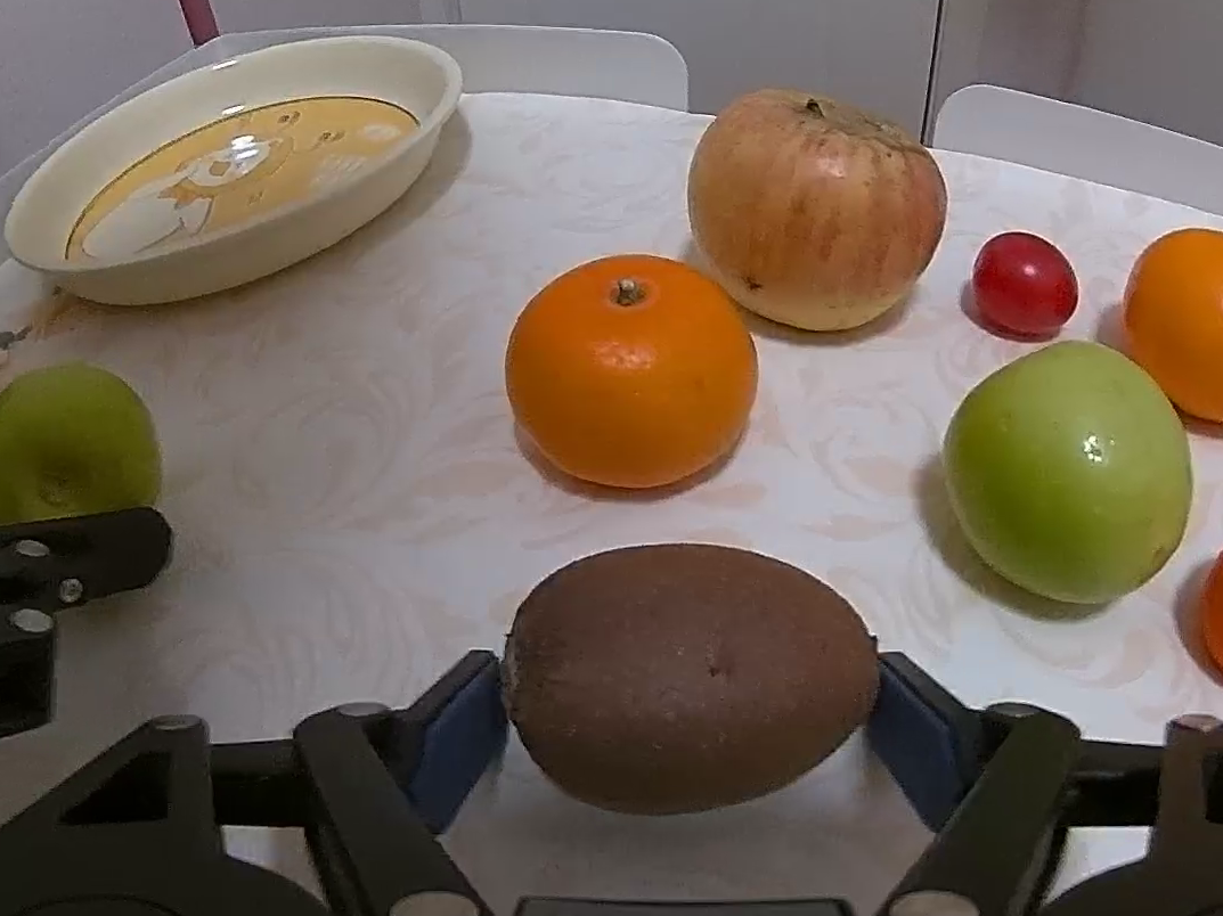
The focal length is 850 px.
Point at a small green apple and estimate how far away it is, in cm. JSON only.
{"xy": [64, 442], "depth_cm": 15.2}
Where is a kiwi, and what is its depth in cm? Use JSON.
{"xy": [671, 679], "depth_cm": 11.7}
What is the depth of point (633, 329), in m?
0.180
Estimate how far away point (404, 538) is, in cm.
19.3
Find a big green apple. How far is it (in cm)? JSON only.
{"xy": [1065, 458], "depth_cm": 15.3}
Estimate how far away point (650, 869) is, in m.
0.142
